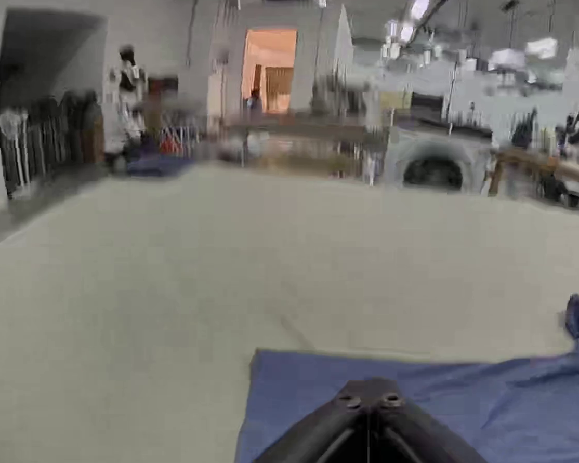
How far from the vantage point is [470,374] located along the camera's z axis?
0.29 meters

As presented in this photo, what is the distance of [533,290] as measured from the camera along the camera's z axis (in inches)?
17.20

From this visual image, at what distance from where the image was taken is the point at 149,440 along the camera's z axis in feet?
0.78

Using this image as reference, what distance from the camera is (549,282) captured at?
1.502 feet

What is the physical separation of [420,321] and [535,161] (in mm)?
1629

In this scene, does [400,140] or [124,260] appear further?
[400,140]

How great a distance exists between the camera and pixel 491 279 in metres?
0.48

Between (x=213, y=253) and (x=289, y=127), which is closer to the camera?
(x=213, y=253)

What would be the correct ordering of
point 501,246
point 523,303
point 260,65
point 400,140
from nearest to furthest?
point 523,303 → point 501,246 → point 400,140 → point 260,65

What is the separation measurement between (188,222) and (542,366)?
2.372 feet

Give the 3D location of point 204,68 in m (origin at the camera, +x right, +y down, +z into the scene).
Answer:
(-1.928, -3.328, 5.525)

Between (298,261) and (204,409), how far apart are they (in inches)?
12.31

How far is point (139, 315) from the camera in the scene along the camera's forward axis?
0.40 metres

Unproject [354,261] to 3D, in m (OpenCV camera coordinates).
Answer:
(0.121, 0.056, 0.540)

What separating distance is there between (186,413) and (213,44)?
262.58 inches

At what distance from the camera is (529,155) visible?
1315mm

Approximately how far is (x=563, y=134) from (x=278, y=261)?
5509 millimetres

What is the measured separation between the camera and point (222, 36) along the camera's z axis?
18.070 feet

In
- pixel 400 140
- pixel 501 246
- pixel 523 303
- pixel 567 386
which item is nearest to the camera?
pixel 567 386

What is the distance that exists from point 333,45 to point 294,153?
485.8 centimetres

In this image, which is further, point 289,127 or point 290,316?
point 289,127

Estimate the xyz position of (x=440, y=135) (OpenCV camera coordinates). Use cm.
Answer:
(77.9, -52.9, 138.5)

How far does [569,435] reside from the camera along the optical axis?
172mm
